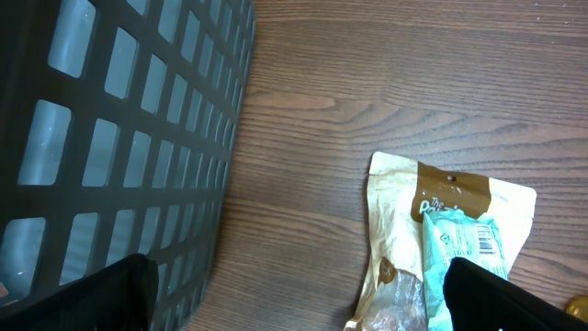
Input: What distance lies between the teal packet and the tips of the gripper? Answer in a sentence.
Output: The distance separating the teal packet from the fingertips is 20.6 cm.
Input: The tan snack bag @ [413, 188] — how far ahead of the fingertips along the approach axis? Answer in a sentence.
Output: The remaining forward travel before the fingers are even with the tan snack bag is 16.5 cm.
Input: What's the lateral misalignment of the tan snack bag relative to the jaws? Answer in a sentence.
Output: The lateral shift required before the jaws line up with the tan snack bag is 10.9 cm to the right.
